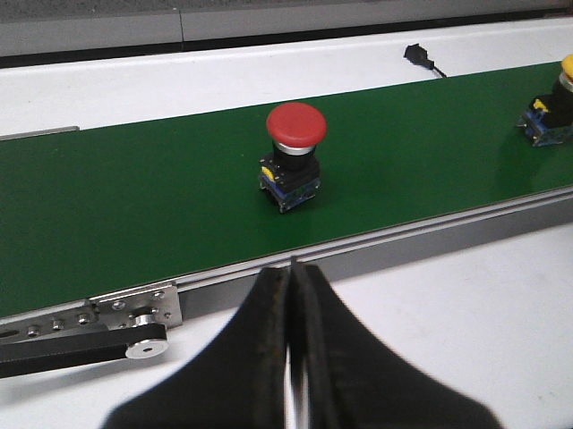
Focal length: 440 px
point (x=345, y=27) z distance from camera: 58.5 cm
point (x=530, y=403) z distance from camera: 32.5 cm
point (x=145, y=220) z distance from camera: 31.0 cm
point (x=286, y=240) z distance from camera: 30.9 cm
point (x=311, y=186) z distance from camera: 31.3 cm
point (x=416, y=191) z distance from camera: 34.7 cm
